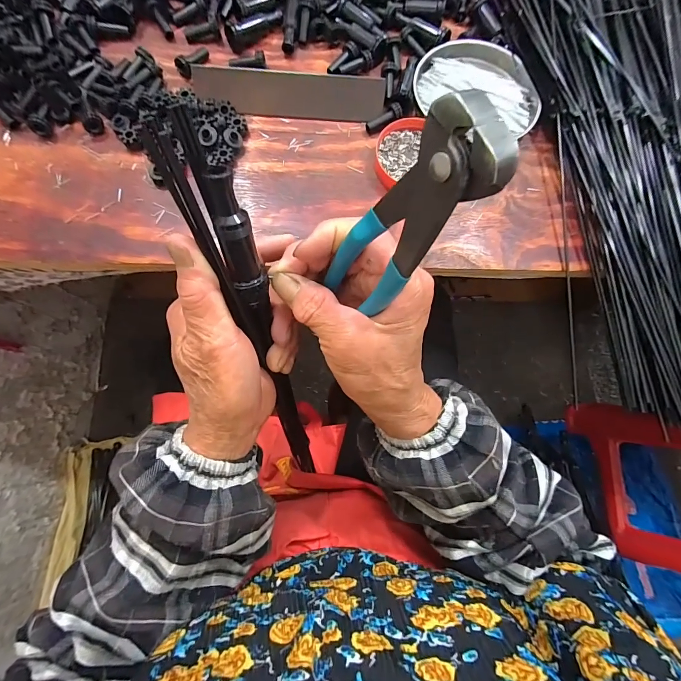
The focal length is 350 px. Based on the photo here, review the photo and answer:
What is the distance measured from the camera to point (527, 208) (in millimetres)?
356

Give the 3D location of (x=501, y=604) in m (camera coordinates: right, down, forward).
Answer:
(0.102, 0.167, 0.219)

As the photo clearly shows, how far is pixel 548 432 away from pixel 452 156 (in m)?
1.172

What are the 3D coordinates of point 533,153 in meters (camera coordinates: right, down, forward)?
(0.206, -0.199, 0.371)

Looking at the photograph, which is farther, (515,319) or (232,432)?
(515,319)

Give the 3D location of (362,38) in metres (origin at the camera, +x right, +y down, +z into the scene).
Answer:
(0.024, -0.324, 0.373)

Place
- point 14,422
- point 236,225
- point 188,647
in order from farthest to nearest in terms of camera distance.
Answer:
point 14,422
point 188,647
point 236,225

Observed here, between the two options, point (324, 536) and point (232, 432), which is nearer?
point (232, 432)

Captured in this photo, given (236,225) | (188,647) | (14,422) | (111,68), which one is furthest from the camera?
(14,422)

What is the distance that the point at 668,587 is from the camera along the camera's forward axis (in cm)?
97.0

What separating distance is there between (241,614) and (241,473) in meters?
0.080

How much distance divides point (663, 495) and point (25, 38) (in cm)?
160.3

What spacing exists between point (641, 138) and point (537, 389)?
88.4 centimetres

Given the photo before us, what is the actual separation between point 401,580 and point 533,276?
29.1 centimetres

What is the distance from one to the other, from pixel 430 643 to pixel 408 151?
0.397m

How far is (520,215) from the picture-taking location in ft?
1.164

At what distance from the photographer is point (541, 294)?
1.106m

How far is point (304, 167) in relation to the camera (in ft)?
1.161

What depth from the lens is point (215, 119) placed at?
338 mm

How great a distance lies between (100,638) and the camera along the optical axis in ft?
0.665

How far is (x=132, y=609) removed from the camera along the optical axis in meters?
0.210

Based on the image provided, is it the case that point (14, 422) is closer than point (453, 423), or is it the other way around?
point (453, 423)

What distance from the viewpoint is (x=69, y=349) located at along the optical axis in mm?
941
